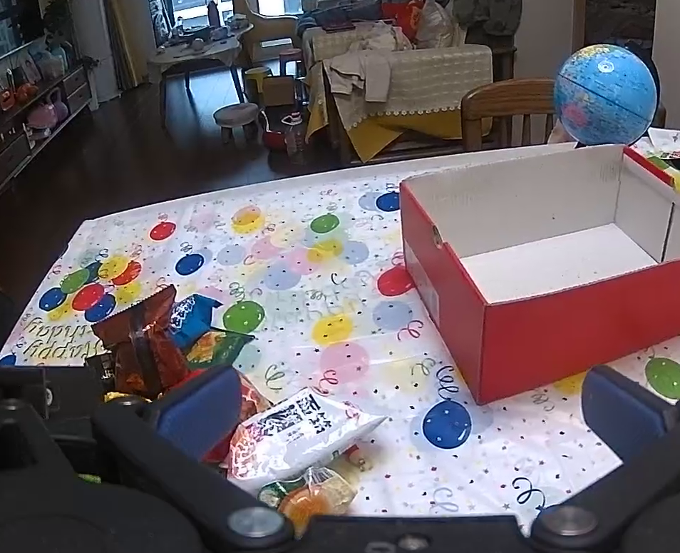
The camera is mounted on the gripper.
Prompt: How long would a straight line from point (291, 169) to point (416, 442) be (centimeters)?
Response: 239.7

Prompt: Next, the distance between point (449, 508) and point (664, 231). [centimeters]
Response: 39.1

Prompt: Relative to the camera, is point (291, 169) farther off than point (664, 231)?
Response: yes

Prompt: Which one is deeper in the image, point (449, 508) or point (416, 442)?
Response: point (416, 442)

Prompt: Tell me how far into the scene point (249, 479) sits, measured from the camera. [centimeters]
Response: 34.7

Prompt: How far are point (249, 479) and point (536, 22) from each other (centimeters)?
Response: 235.1

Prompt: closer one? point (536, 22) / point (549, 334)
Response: point (549, 334)

